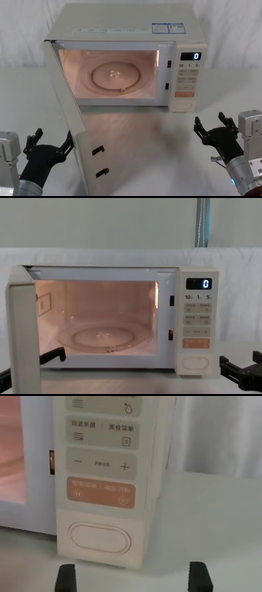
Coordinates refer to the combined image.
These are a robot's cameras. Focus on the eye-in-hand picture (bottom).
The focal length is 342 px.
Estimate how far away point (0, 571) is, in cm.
31.8
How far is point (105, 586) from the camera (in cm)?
31.0
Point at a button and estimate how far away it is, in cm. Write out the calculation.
Pixel: (98, 538)
Edges: (68, 533), (131, 542)
Span in the image = sqrt((131 - 68)^2 + (542 - 533)^2) = 64 px
Actual span ≈ 5.8 cm
Distance from the camera = focal length * actual span / span in the image = 342 * 5.8 / 64 = 31.0 cm
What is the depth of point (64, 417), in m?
0.27
